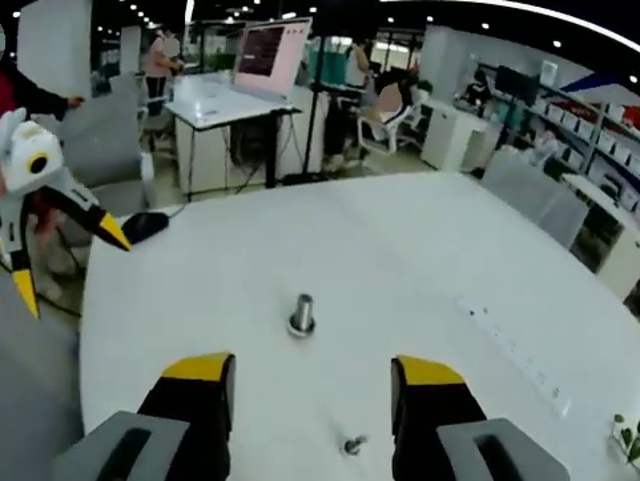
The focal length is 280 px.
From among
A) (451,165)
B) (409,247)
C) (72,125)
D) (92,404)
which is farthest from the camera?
(451,165)

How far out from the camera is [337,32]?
1.577 metres

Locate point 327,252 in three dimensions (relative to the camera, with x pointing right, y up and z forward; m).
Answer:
(0.014, -0.021, 0.497)

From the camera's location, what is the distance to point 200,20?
3.363 m

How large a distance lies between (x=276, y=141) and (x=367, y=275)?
63.6 centimetres

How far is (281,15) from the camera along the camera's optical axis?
649 millimetres

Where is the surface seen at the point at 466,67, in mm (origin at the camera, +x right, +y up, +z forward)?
(2321, 2651, 3359)

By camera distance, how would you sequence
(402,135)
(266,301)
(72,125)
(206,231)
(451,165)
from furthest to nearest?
(402,135) > (451,165) > (72,125) > (206,231) > (266,301)

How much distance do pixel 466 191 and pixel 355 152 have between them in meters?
1.616

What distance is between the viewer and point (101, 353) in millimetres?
264

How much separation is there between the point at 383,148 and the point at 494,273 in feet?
5.979

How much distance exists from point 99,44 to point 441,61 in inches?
218.10

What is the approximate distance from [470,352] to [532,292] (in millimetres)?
268

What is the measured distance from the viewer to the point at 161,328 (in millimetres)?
321

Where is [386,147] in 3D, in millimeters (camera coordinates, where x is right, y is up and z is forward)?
(539, 741, 2140)

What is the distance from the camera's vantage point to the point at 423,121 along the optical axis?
9.848ft

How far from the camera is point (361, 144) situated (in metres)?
2.224

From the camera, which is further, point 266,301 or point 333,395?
point 266,301

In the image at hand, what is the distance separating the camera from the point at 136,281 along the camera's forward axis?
1.224 ft

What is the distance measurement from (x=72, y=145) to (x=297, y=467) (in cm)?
162.2

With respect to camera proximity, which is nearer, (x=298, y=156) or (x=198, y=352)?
(x=198, y=352)

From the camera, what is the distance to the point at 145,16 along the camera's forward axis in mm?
2825
